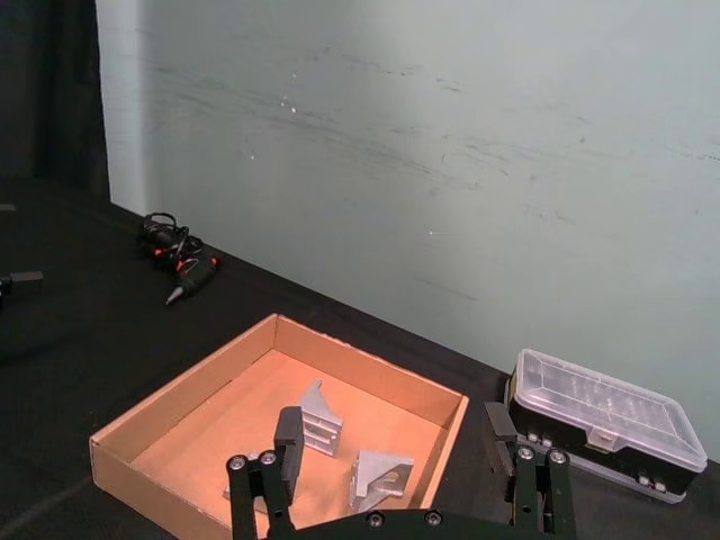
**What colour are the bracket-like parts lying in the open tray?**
The bracket-like parts are grey.

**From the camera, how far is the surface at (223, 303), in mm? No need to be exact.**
513 millimeters

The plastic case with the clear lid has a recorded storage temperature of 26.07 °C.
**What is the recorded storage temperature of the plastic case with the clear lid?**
The recorded storage temperature of the case is 26.07 °C.

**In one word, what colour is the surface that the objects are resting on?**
Black

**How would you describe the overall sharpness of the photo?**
Slightly soft and grainy

